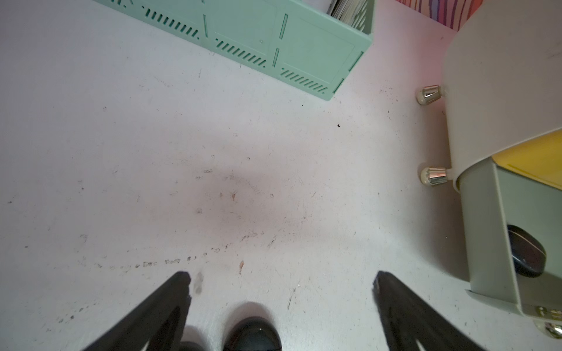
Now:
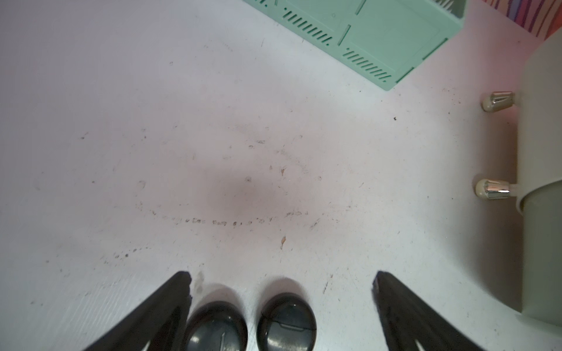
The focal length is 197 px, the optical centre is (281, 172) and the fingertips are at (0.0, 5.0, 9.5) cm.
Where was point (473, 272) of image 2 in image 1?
[429, 256]
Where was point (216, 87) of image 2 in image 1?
[155, 125]
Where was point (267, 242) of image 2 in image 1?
[225, 270]
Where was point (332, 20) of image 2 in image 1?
[262, 45]
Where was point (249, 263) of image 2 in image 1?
[208, 296]
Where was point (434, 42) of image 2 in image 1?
[354, 56]
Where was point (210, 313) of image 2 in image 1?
out of view
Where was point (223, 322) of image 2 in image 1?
out of view
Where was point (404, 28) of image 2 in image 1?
[325, 46]
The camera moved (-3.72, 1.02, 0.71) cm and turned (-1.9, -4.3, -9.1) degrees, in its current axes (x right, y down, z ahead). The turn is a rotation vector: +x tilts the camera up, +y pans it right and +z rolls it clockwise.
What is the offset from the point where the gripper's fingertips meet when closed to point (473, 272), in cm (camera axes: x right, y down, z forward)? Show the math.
Same point in image 1: (429, 256)
Lens distortion: small
With the camera's turn undone = (429, 256) rotated by (1.9, 4.3, 9.1) degrees = (435, 277)
Shift in x = 435 - 473 = -38 px
Pixels from centre = 435 - 281 = 154 px
Depth = (focal length * move right - pixels from centre * move ahead) / shift = (197 * (-3.72) - 154 * 0.71) / (-38) = (-732.84 - 109.34) / (-38) = -842.18 / (-38) = 22.2 cm
Right of the camera ≈ 21.7 cm
Down from the camera ≈ 10.6 cm
Offset = (right, down, depth) - fingertips = (21.7, 10.6, 22.2) - (0.0, 5.0, 9.5) = (21.7, 5.6, 12.7) cm
Between the fingers? no
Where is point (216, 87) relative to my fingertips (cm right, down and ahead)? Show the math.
Same point in image 1: (155, 125)
Lens distortion: small
With the camera's turn undone = (155, 125) rotated by (1.9, 4.3, 9.1) degrees = (183, 103)
Shift in x = 183 - 216 = -33 px
Pixels from centre = 183 - 281 = -98 px
Depth = (focal length * move right - pixels from centre * move ahead) / shift = (197 * (-3.72) - (-98) * 0.71) / (-33) = (-732.84 - (-69.58)) / (-33) = -663.26 / (-33) = 20.1 cm
Right of the camera ≈ -6.7 cm
Down from the camera ≈ -8.1 cm
Offset = (right, down, depth) - fingertips = (-6.7, -8.1, 20.1) - (0.0, 5.0, 9.5) = (-6.7, -13.1, 10.6) cm
Between the fingers? no
